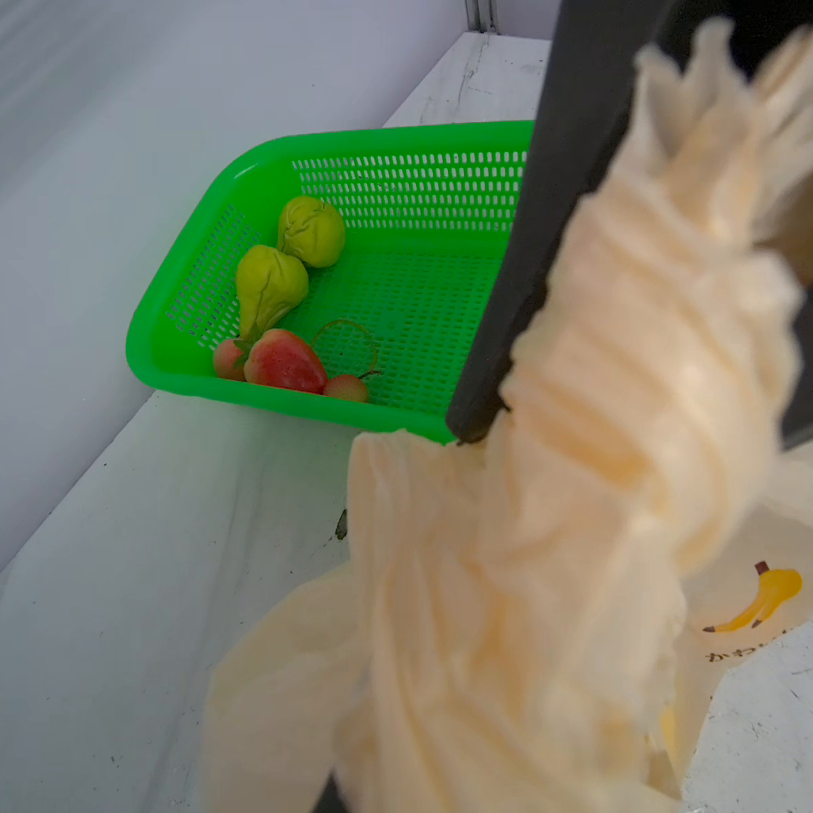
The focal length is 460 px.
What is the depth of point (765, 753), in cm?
24.4
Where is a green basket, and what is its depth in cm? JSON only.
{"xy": [419, 188], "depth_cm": 42.7}
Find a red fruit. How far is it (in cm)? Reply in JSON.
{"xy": [284, 362], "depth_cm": 38.7}
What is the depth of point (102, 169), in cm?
38.9
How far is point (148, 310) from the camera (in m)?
0.389
